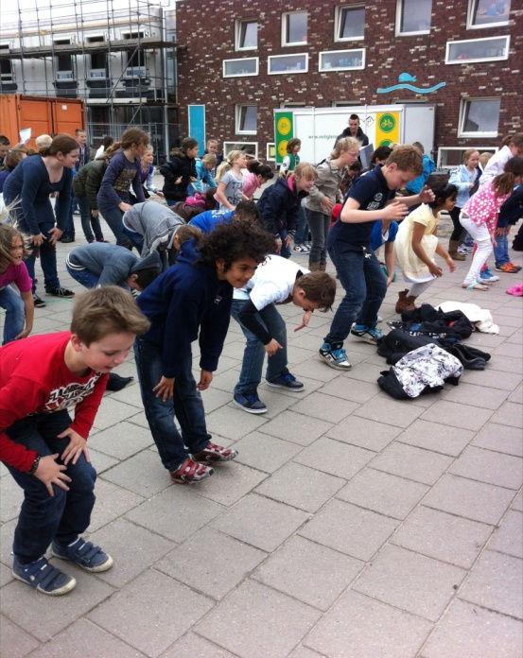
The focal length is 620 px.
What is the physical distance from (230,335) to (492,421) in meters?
2.66

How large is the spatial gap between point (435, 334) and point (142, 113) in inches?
952

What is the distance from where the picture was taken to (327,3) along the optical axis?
21516 mm

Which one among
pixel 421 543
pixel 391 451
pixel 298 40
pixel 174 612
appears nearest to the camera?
pixel 174 612

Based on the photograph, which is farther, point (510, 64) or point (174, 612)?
point (510, 64)

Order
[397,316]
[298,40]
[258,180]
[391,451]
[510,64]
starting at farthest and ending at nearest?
[298,40] → [510,64] → [258,180] → [397,316] → [391,451]

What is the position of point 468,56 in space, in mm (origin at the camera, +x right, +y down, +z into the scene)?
(6399, -8429, 19188)

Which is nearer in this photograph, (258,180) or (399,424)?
(399,424)

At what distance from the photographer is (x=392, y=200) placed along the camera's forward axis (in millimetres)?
5059

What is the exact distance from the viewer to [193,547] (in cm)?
283

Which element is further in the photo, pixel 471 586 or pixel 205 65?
pixel 205 65

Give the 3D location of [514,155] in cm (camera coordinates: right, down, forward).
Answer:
(351, -241, 863)

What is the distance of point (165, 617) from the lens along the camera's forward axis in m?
2.40

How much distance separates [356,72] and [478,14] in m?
4.15

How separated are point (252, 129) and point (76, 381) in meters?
23.5

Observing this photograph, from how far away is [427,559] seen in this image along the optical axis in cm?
277

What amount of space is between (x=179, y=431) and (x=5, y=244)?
1626 mm

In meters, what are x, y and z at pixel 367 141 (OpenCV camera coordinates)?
(2.12, -3.75, 12.42)

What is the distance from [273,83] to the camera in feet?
75.9

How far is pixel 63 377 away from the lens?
7.25 feet

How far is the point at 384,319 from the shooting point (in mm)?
6602

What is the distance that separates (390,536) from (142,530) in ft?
3.85

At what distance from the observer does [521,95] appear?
18.4 metres
